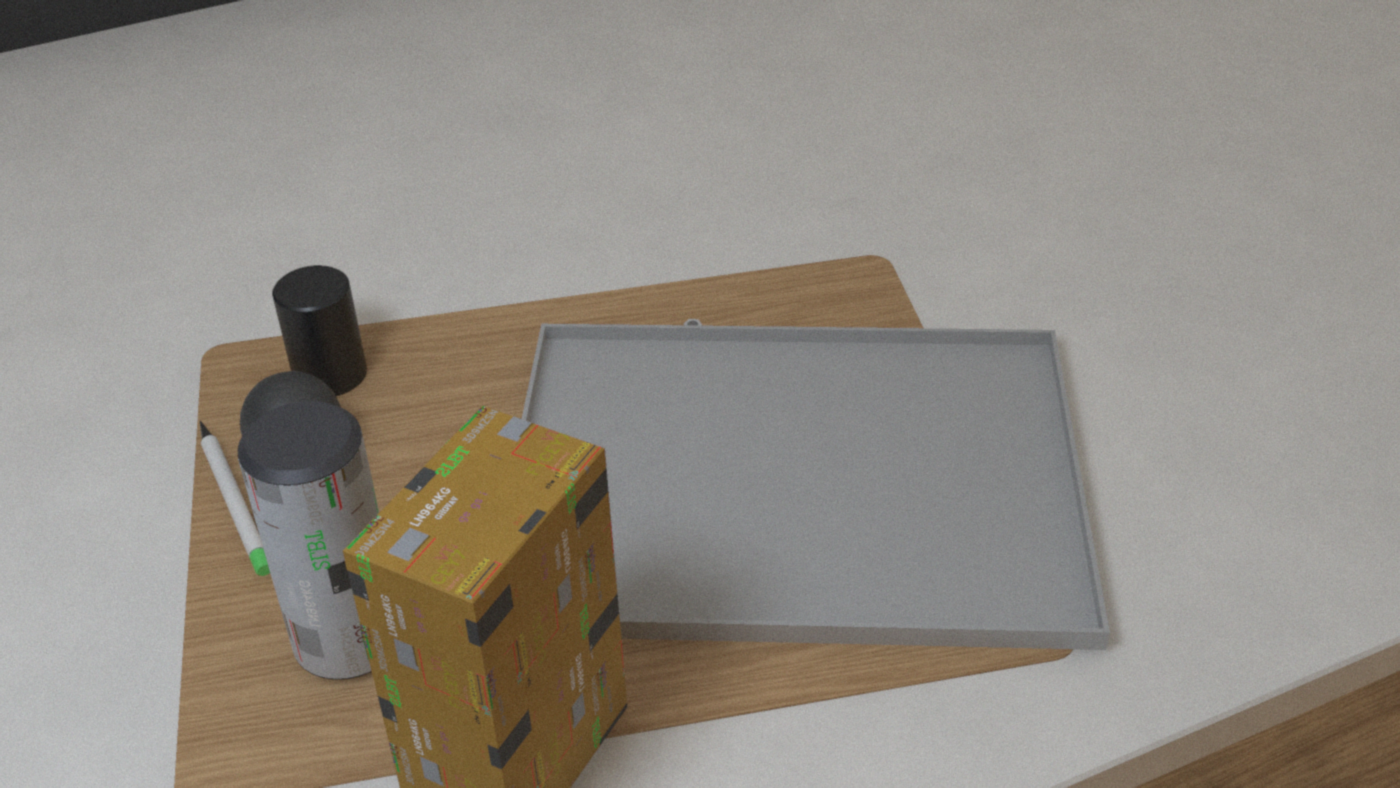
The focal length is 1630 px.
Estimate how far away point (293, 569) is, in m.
0.715
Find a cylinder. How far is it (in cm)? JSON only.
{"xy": [321, 326], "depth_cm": 89.2}
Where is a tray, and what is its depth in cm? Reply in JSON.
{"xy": [833, 482], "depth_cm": 85.7}
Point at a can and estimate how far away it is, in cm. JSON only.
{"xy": [312, 525], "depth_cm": 69.7}
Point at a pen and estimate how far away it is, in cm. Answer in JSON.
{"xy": [234, 501], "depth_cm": 84.9}
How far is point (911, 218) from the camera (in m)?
1.050
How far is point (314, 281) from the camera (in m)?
0.902
